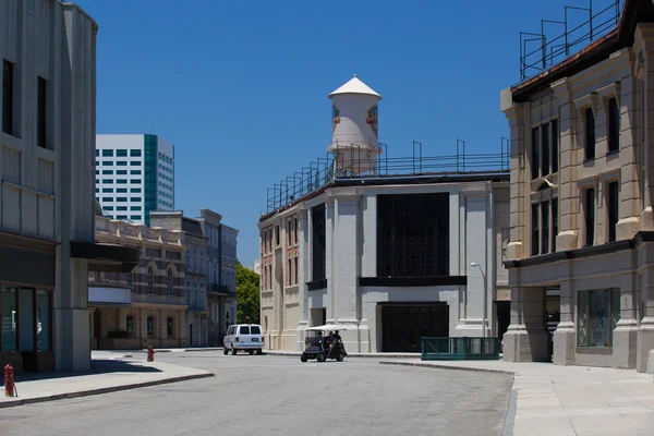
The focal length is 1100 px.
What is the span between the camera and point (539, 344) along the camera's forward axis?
47219 mm

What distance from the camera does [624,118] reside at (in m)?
37.4

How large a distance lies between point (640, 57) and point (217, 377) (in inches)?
673

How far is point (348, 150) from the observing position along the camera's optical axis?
74438mm

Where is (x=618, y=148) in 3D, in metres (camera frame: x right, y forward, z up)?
(10.25, 38.81, 2.43)

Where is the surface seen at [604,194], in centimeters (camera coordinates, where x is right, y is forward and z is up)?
(997, 3969, 84)

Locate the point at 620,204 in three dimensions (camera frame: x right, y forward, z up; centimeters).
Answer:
(1008, 3791, 47)

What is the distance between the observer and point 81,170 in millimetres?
37406

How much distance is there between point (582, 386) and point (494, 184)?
40.4m

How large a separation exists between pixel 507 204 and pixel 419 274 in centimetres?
706

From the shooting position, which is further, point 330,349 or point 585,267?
point 330,349

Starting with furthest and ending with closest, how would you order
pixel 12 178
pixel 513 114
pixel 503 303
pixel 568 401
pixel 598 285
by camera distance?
pixel 503 303
pixel 513 114
pixel 598 285
pixel 12 178
pixel 568 401

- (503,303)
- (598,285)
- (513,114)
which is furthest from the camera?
(503,303)

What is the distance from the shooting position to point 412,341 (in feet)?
226

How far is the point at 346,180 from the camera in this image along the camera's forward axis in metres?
70.1

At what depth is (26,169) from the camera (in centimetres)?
3406

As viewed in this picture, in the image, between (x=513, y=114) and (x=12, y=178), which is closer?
(x=12, y=178)

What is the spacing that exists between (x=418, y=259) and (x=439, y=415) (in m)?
49.0

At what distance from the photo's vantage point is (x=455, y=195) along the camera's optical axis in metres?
67.4

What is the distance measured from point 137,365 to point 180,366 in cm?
168

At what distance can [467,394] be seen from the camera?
26406mm

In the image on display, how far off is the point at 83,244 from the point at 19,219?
362cm

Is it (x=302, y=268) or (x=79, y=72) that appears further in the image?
(x=302, y=268)
